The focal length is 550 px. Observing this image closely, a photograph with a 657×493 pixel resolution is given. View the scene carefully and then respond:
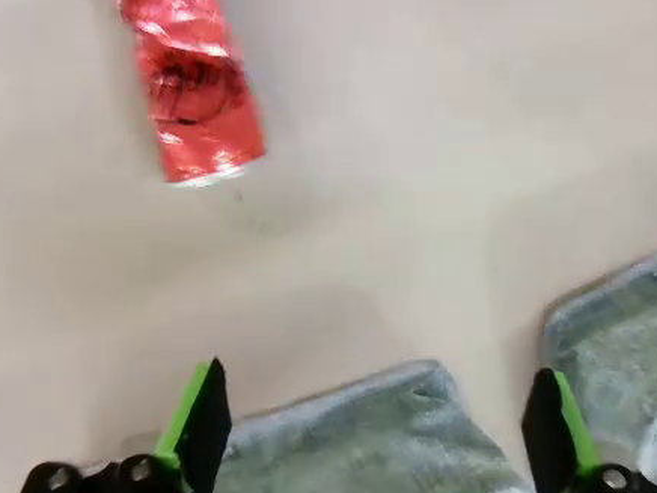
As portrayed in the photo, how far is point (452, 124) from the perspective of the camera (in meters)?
0.300

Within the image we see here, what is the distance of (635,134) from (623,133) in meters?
0.012

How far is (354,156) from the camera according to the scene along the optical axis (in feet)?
0.963

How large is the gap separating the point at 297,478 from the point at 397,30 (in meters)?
0.253

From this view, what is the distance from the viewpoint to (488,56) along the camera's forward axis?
292 mm

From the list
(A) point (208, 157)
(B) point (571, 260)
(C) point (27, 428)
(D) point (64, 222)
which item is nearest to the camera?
(A) point (208, 157)

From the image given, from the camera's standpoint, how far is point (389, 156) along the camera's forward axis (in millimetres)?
298

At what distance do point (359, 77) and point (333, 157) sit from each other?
45mm

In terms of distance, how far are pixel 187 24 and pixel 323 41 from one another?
81mm

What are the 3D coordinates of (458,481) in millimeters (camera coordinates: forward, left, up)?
(259, -67, -122)

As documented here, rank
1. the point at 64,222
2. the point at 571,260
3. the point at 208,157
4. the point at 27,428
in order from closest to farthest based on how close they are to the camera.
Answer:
the point at 208,157 < the point at 64,222 < the point at 27,428 < the point at 571,260

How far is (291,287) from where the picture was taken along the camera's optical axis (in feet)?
1.011

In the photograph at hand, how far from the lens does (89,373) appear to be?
0.297 m

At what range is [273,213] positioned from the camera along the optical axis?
11.56 inches

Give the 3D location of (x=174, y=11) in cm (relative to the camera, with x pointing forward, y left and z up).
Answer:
(21.0, 6.6, 9.9)

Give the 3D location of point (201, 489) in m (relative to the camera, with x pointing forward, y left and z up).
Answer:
(0.115, 0.030, -0.056)

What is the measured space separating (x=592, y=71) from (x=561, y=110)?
0.119 feet

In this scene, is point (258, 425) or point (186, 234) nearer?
point (186, 234)

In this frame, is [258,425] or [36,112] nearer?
[36,112]

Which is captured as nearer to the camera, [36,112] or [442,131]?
[36,112]

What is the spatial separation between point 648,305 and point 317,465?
0.246m

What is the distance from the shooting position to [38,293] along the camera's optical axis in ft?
0.907

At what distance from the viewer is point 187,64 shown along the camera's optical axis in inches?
8.61
